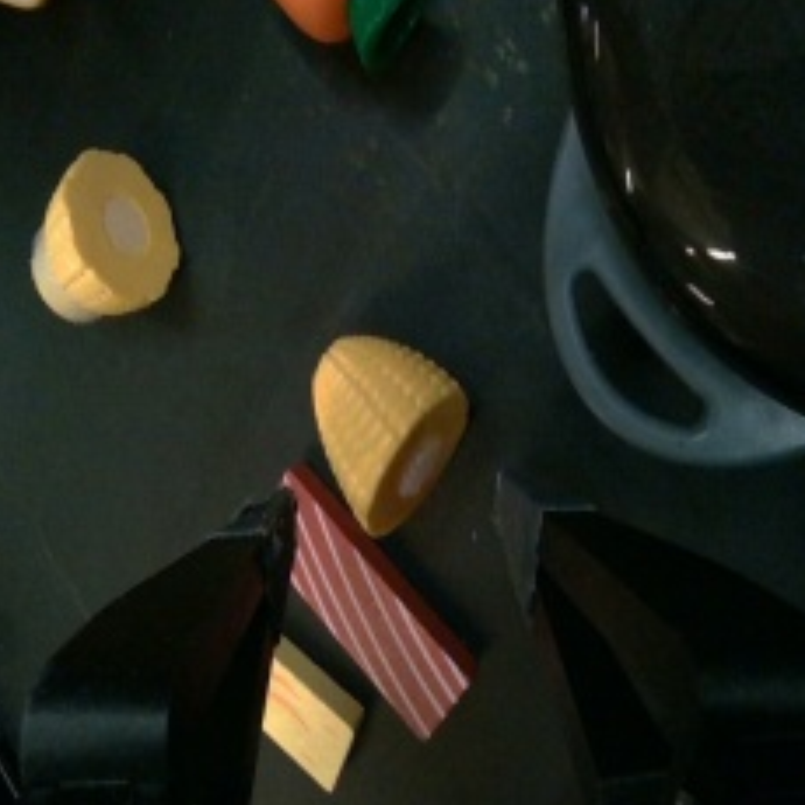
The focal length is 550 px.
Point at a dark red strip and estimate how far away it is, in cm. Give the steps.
Location: (386, 603)
Edges: (326, 629), (396, 571)
Size in the image = sqrt((396 - 326)^2 + (629 - 571)^2) = 91 px
Actual size ≈ 2.8 cm
Distance = focal length * actual size / size in the image = 550 * 2.8 / 91 = 16.9 cm
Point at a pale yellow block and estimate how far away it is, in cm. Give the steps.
Location: (313, 715)
Edges: (277, 747), (335, 682)
Size in the image = sqrt((335 - 277)^2 + (747 - 682)^2) = 87 px
Actual size ≈ 3.0 cm
Distance = focal length * actual size / size in the image = 550 * 3.0 / 87 = 19.0 cm
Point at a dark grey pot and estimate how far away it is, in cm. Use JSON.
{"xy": [708, 239], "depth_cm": 8.6}
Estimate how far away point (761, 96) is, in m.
0.124
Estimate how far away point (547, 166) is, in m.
0.146
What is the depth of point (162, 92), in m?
0.194
